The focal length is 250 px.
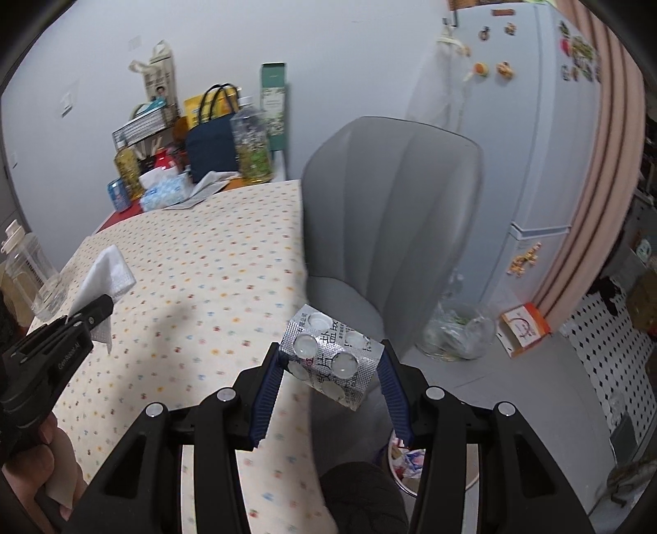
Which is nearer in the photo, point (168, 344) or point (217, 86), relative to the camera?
point (168, 344)

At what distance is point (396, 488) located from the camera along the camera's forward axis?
0.311m

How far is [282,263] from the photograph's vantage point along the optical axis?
14.20 inches

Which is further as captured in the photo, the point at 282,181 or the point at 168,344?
the point at 282,181

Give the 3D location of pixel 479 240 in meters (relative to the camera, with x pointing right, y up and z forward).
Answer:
(0.637, 0.176, 0.917)

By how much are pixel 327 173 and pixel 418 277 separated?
36.1cm

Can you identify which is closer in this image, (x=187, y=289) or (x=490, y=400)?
(x=187, y=289)

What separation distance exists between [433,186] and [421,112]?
0.695m

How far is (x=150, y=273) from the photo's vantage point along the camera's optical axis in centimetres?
35.9

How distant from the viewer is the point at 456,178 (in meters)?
0.365

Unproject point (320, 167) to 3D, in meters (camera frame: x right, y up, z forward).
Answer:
(-0.021, 0.300, 0.615)

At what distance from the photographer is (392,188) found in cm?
53.6

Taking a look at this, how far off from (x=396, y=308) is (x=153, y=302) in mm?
476

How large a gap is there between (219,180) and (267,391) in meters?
0.695

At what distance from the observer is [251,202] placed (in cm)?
51.0

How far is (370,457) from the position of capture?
740 millimetres

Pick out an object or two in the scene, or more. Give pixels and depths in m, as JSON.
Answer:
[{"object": "blister pack", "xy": [332, 355], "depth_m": 0.107}, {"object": "bin", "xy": [404, 460], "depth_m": 0.571}]

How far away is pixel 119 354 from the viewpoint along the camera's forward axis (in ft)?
0.794
